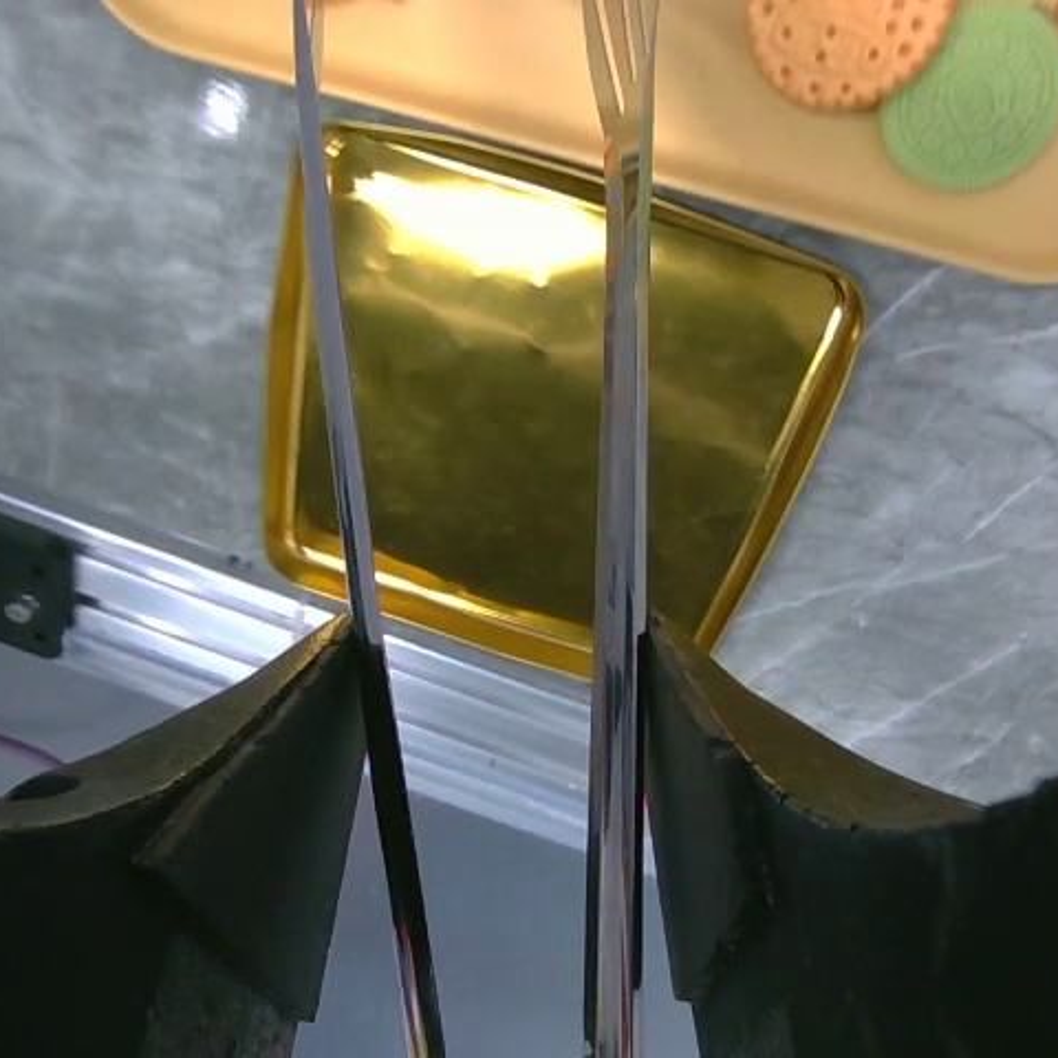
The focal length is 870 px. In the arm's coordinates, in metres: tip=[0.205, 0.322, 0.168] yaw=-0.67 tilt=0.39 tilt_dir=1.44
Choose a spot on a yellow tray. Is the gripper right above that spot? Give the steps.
Yellow tray: at (479, 67)
Going straight down, the gripper lands at: (619, 341)
Error right in the picture ≈ -0.041 m
Error up in the picture ≈ 0.078 m
Picture right, in the arm's axes = (cos(yaw), sin(yaw)) = (cos(-0.67), sin(-0.67)) = (0.784, -0.621)
Picture up, in the arm's axes = (-sin(yaw), cos(yaw)) = (0.621, 0.784)
Move = error right · picture right + error up · picture up = -0.041 · (0.784, -0.621) + 0.078 · (0.621, 0.784) = (0.016, 0.087) m
Goal = tip + move = (0.205, 0.322) + (0.016, 0.087) = (0.221, 0.409) m
Distance to move = √(0.016² + 0.087²) = 0.088 m
Lined up (within 0.02 m)? 0.088 ≥ 0.02, so no
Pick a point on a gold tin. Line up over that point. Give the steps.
Gold tin: at (468, 243)
Going straight down, the gripper lands at: (619, 341)
Error right in the picture ≈ -0.048 m
Error up in the picture ≈ 0.028 m
Picture right, in the arm's axes = (cos(yaw), sin(yaw)) = (cos(-0.67), sin(-0.67)) = (0.784, -0.621)
Picture up, in the arm's axes = (-sin(yaw), cos(yaw)) = (0.621, 0.784)
Move = error right · picture right + error up · picture up = -0.048 · (0.784, -0.621) + 0.028 · (0.621, 0.784) = (-0.020, 0.052) m
Goal = tip + move = (0.205, 0.322) + (-0.020, 0.052) = (0.185, 0.374) m
Distance to move = √((-0.020)² + 0.052²) = 0.056 m
Lined up before the move (within 0.02 m)? 0.056 ≥ 0.02, so no
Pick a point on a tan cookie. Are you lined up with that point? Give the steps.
Tan cookie: at (832, 54)
Going straight down, the gripper lands at: (619, 341)
Error right in the picture ≈ 0.051 m
Error up in the picture ≈ 0.082 m
Picture right, in the arm's axes = (cos(yaw), sin(yaw)) = (cos(-0.67), sin(-0.67)) = (0.784, -0.621)
Picture up, in the arm's axes = (-sin(yaw), cos(yaw)) = (0.621, 0.784)
Move = error right · picture right + error up · picture up = 0.051 · (0.784, -0.621) + 0.082 · (0.621, 0.784) = (0.091, 0.033) m
Goal = tip + move = (0.205, 0.322) + (0.091, 0.033) = (0.296, 0.355) m
Distance to move = √(0.091² + 0.033²) = 0.097 m
Lined up (within 0.02 m)? 0.097 ≥ 0.02, so no
